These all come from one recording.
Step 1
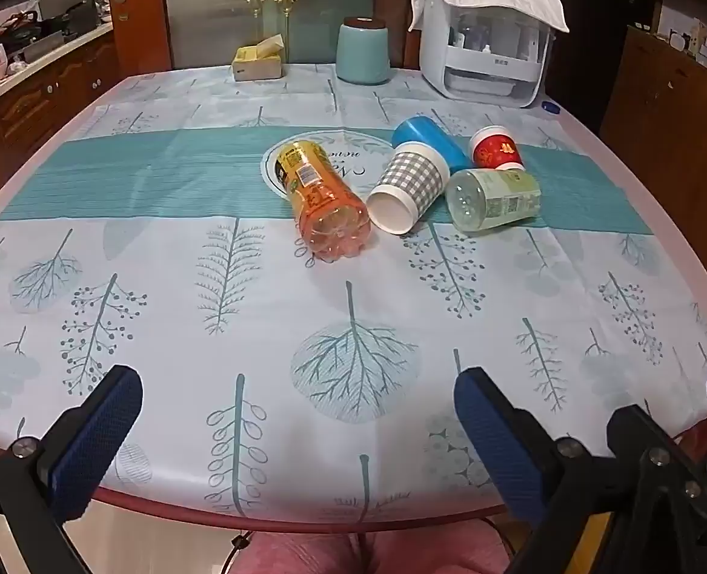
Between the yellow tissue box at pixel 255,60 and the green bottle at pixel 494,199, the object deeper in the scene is the yellow tissue box.
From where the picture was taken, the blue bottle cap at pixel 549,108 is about 820 mm away.
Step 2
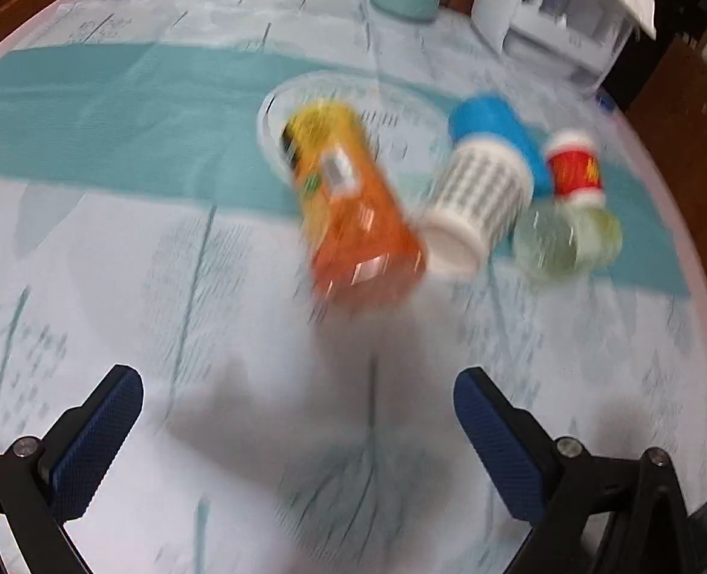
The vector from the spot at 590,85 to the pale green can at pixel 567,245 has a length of 599 mm.
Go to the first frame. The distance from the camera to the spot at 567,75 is 2802 mm.
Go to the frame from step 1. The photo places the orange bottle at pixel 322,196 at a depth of 348 mm.
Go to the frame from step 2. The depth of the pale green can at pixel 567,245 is 247 mm.
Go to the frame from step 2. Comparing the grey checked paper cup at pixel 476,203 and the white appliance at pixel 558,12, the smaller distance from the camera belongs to the grey checked paper cup.
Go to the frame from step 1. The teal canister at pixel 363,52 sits 684 mm from the camera.
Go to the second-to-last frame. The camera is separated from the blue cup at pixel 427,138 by 452 mm.
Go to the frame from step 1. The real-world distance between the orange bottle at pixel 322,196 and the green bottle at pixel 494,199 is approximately 190 mm.
